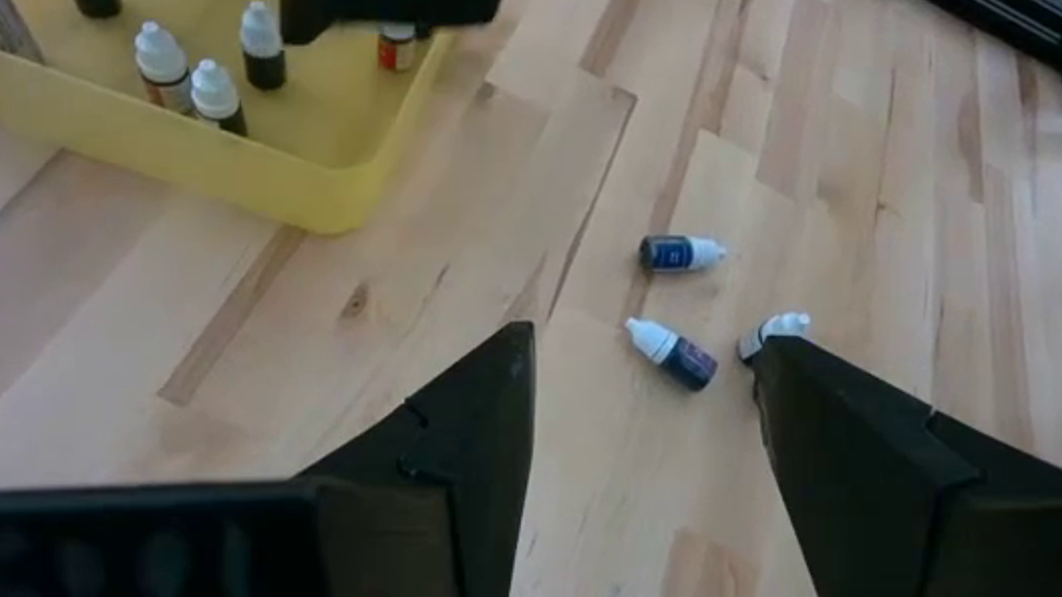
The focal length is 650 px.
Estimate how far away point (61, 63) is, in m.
0.30
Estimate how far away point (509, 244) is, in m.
0.33
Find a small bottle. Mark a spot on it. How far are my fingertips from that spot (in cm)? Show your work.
Where the fingertips would meet: at (655, 355), depth ≈ 11.0 cm
Small bottle: at (672, 352), depth ≈ 31.5 cm
Forward = object depth - fingertip depth = 31.5 - 11.0 = 20.5 cm
Right of the fingertips ≈ 2.7 cm
Down from the fingertips ≈ 3.5 cm
Straight-line distance = √(forward² + right² + down²) = √(20.5² + 2.7² + 3.5²) = 21.0 cm
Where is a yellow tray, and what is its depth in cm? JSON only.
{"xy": [300, 173], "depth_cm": 25.5}
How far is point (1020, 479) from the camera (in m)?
0.06
